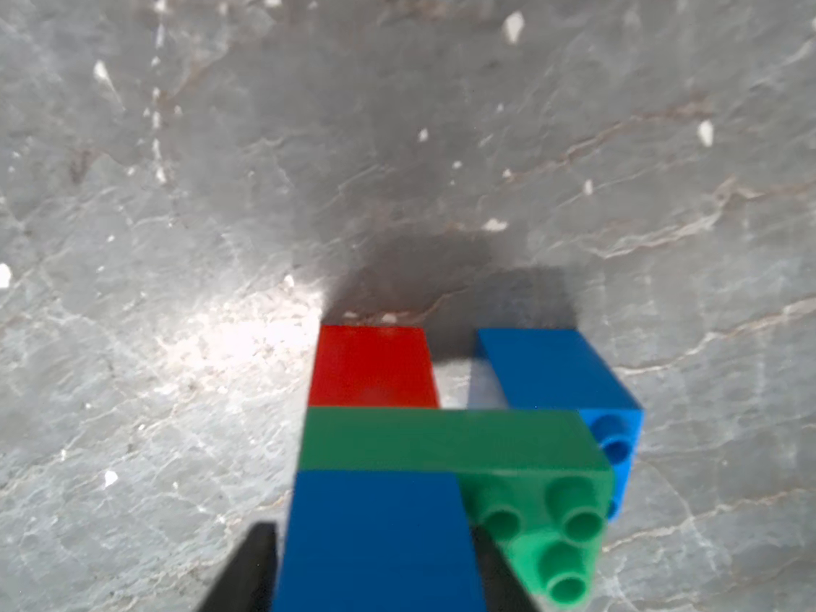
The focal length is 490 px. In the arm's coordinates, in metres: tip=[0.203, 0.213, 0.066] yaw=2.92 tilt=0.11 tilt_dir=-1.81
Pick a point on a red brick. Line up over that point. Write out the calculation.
Red brick: at (371, 366)
Spot straight below the gripper: (377, 371)
Offset right in the image ≈ -0.002 m
Offset up in the image ≈ 0.015 m
Image right, in the arm's axes = (cos(yaw), sin(yaw)) = (cos(2.92), sin(2.92)) = (-0.976, 0.220)
Image up, in the arm's axes = (-sin(yaw), cos(yaw)) = (-0.220, -0.976)
Move = offset right * image right + offset up * image up = -0.002 * (-0.976, 0.220) + 0.015 * (-0.220, -0.976) = (-0.001, -0.015) m
Target = tip + move = (0.203, 0.213) + (-0.001, -0.015) = (0.202, 0.198) m
Distance to move = sqrt((-0.001)^2 + (-0.015)^2) = 0.015 m
Lined up before moving (within 0.02 m)? 0.015 < 0.02, so yes
